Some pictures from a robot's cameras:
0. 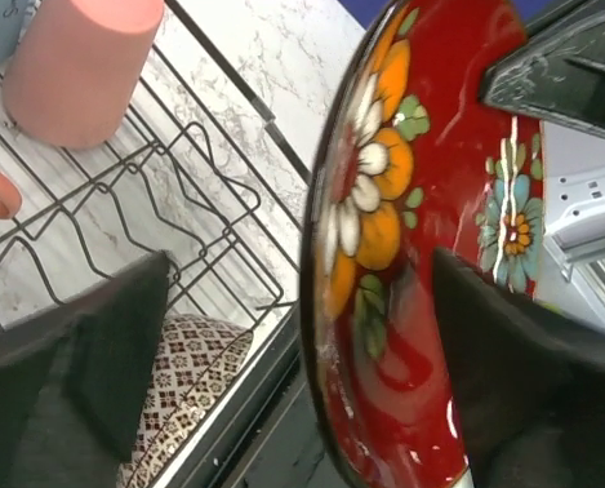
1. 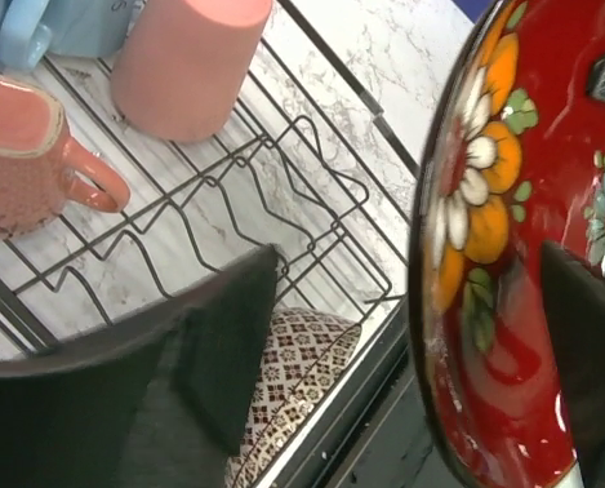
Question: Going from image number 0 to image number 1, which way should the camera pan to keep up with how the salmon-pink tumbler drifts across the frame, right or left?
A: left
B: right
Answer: B

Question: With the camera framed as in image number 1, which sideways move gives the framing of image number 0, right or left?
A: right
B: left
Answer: A

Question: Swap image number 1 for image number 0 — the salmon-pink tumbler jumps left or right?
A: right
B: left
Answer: B

